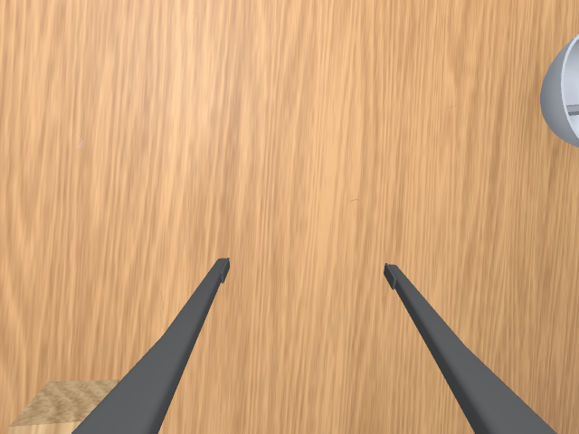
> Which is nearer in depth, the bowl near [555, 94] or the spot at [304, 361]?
The spot at [304, 361]
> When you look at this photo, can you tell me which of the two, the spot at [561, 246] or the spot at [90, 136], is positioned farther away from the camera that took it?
The spot at [561, 246]
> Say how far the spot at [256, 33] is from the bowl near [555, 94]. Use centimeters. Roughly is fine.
24 cm
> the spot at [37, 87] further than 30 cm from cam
No
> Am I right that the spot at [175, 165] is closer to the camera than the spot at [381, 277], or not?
Yes
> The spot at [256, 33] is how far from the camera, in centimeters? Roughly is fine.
18 cm
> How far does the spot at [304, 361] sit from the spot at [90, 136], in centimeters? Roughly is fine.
19 cm
